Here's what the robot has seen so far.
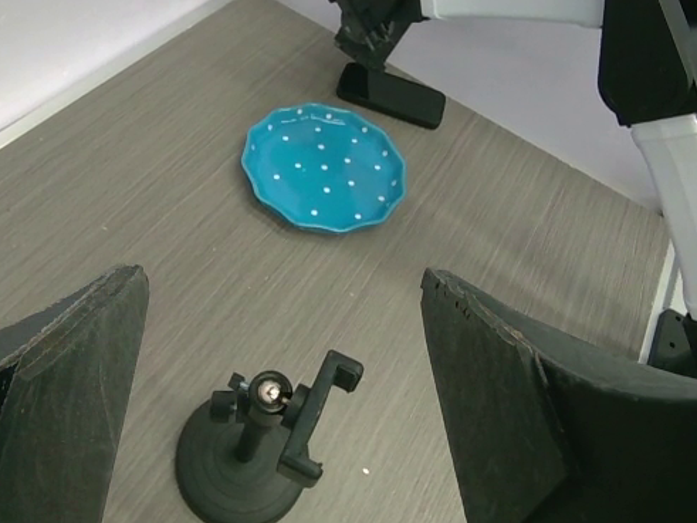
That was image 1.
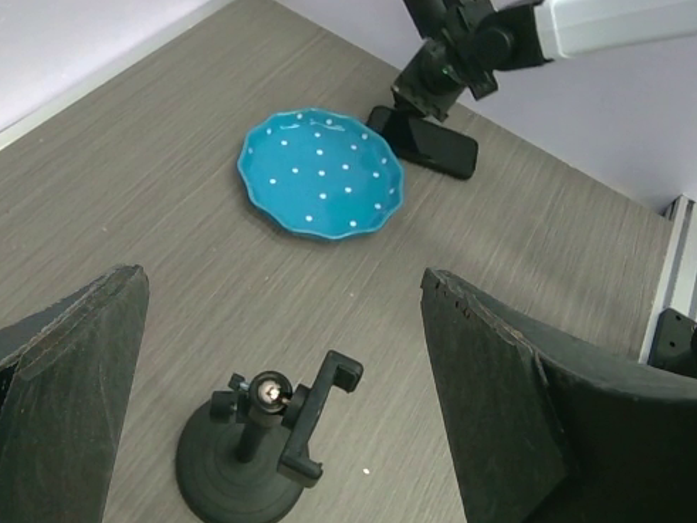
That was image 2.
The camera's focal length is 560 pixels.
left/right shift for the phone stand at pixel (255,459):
2.8 centimeters to the left.
